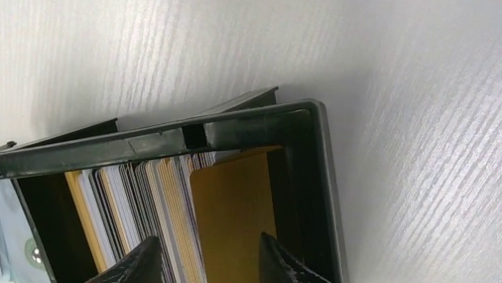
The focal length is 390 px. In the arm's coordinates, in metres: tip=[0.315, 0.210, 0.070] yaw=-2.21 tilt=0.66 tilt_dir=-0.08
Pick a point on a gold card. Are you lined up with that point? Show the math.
Gold card: pixel (235, 246)
Going straight down, the gripper lands at: (210, 243)
Gap right in the picture ≈ 0.008 m
Gap up in the picture ≈ -0.001 m
Picture right, in the arm's axes = (cos(yaw), sin(yaw)) = (cos(-2.21), sin(-2.21)) = (-0.597, -0.803)
Picture up, in the arm's axes = (-sin(yaw), cos(yaw)) = (0.803, -0.597)
Move = gap right × picture right + gap up × picture up = 0.008 × (-0.597, -0.803) + (-0.001) × (0.803, -0.597) = (-0.006, -0.006) m
Goal = tip + move = (0.315, 0.210) + (-0.006, -0.006) = (0.309, 0.204) m
Distance to move = √((-0.006)² + (-0.006)²) = 0.008 m
Lined up (within 0.02 m)? 0.008 < 0.02, so yes
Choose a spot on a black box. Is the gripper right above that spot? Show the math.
Black box: pixel (160, 138)
Going straight down, the gripper lands at: (210, 243)
Gap right in the picture ≈ -0.010 m
Gap up in the picture ≈ 0.044 m
Picture right, in the arm's axes = (cos(yaw), sin(yaw)) = (cos(-2.21), sin(-2.21)) = (-0.597, -0.803)
Picture up, in the arm's axes = (-sin(yaw), cos(yaw)) = (0.803, -0.597)
Move = gap right × picture right + gap up × picture up = -0.010 × (-0.597, -0.803) + 0.044 × (0.803, -0.597) = (0.041, -0.018) m
Goal = tip + move = (0.315, 0.210) + (0.041, -0.018) = (0.356, 0.192) m
Distance to move = √(0.041² + (-0.018)²) = 0.045 m
Lined up (within 0.02 m)? 0.045 ≥ 0.02, so no
